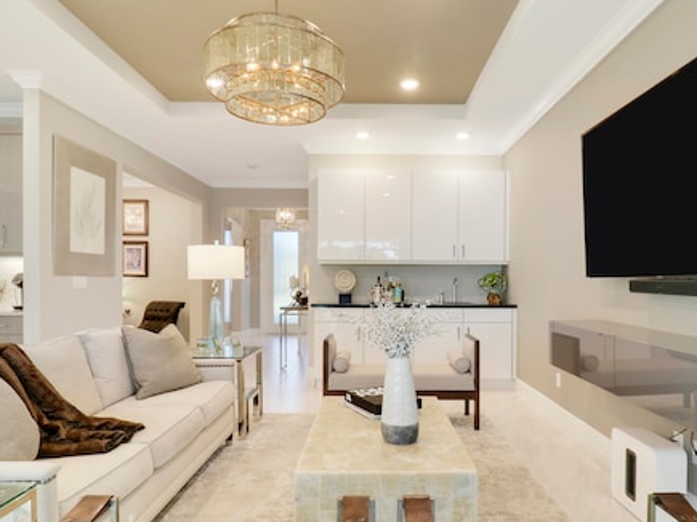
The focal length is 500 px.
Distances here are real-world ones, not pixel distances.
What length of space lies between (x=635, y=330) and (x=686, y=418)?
31.3 inches

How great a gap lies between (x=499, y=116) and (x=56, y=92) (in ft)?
11.9

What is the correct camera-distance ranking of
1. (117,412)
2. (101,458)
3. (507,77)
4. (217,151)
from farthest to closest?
(217,151) → (507,77) → (117,412) → (101,458)

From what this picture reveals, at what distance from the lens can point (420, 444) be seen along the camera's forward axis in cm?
217

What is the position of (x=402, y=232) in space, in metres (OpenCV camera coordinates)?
(0.60, -0.30, 5.44)

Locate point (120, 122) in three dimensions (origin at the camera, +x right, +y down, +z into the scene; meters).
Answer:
(-2.10, -1.27, 4.87)

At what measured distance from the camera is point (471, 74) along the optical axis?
4.06 m

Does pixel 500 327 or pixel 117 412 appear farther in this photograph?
pixel 500 327

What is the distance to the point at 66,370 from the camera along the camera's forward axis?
101 inches

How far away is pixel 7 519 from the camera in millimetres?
1437

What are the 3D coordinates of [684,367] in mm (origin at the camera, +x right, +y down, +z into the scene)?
(1296, 411, 1836)

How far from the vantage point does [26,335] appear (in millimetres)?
3879

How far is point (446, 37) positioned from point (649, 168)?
169cm

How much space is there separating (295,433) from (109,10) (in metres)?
3.02

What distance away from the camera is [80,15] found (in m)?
3.33

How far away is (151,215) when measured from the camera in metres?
8.16

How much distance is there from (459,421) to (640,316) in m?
1.72

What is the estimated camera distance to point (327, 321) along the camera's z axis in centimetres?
524

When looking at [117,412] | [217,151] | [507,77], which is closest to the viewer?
[117,412]

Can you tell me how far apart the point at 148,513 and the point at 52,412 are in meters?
0.61

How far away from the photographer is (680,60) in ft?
8.03

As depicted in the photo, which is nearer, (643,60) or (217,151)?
(643,60)

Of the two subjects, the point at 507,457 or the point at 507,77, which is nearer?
the point at 507,457
